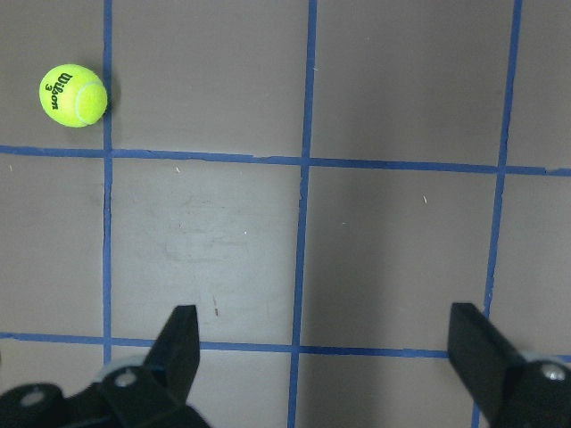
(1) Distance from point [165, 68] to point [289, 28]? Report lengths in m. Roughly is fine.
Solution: 0.15 m
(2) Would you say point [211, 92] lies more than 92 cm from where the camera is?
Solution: no
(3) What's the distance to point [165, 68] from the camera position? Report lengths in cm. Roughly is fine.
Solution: 49 cm
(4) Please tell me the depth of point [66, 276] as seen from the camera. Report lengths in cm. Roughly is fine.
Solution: 52 cm
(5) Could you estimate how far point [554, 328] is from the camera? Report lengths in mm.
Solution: 531 mm
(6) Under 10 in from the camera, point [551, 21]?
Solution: no
